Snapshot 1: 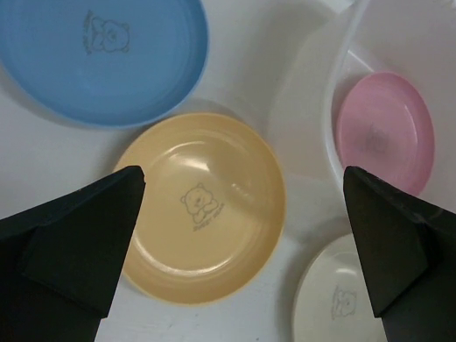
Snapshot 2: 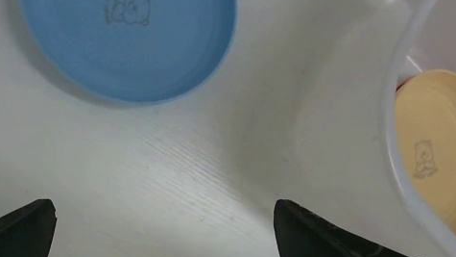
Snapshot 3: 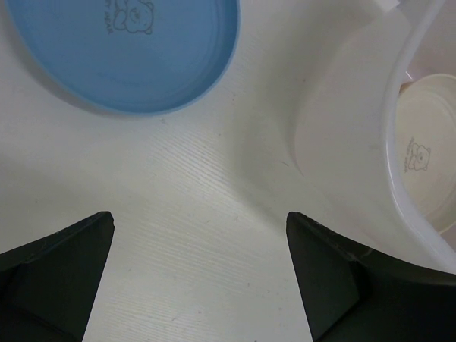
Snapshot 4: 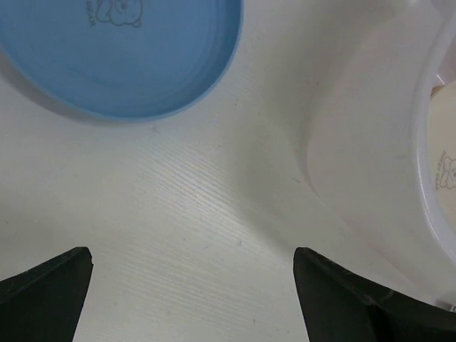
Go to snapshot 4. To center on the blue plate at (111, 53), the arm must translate left.
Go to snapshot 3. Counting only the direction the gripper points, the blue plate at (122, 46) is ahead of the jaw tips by 7 inches.
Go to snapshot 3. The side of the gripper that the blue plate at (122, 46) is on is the left.
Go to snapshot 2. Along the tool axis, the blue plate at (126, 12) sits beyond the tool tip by 10 inches.
